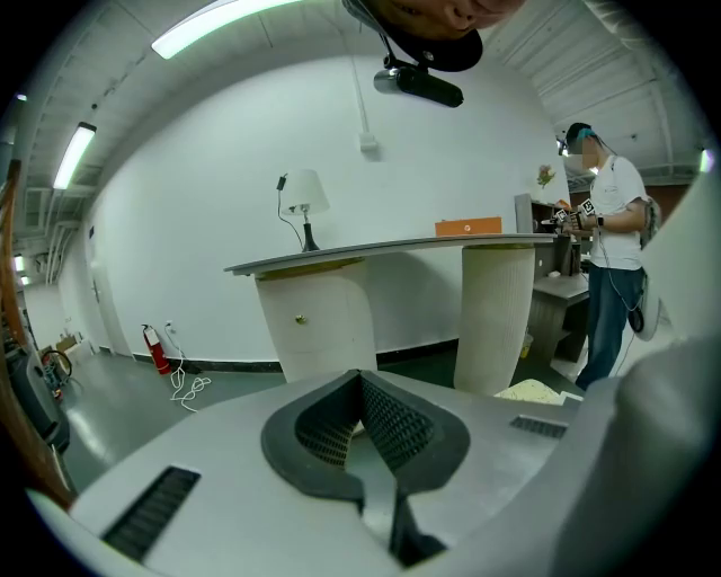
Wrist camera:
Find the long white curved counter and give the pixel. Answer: x=321, y=321
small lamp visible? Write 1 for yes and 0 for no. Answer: 1
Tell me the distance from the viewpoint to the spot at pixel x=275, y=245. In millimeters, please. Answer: 894 mm
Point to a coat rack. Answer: not found
